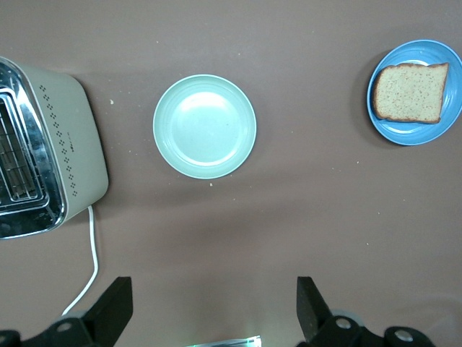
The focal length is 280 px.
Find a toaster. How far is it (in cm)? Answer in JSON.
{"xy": [53, 171], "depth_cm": 39.2}
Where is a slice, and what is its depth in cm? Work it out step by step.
Pixel: (408, 90)
Opposite edges: (373, 89), (443, 93)
Span in pixels = √((443 - 373)² + (93 - 89)²) = 70 px
Real span ≈ 13.8 cm
Distance from the camera = focal length · real span / span in pixels = 280 · 13.8 / 70 = 55.2 cm
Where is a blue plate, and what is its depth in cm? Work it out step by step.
Pixel: (426, 52)
Opposite edges: (414, 40), (414, 144)
Span in pixels = 144 - 40 = 104 px
Real span ≈ 19.9 cm
Distance from the camera = focal length · real span / span in pixels = 280 · 19.9 / 104 = 53.6 cm
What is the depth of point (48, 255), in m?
0.60
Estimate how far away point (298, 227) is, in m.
0.62
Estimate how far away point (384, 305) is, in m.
0.67
